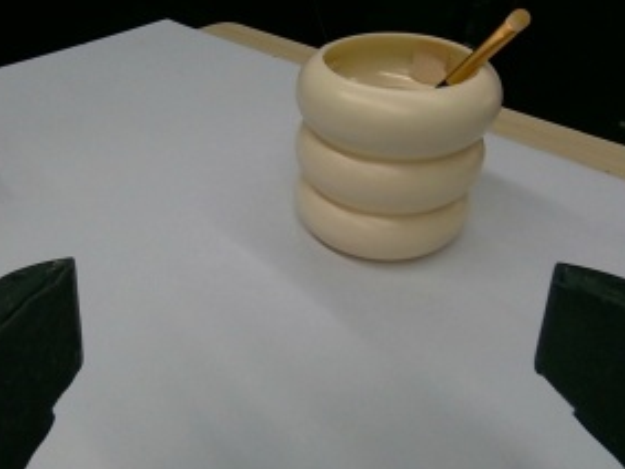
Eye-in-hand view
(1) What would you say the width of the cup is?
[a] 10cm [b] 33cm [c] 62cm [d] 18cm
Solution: [a] 10cm
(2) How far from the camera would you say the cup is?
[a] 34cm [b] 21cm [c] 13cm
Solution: [b] 21cm
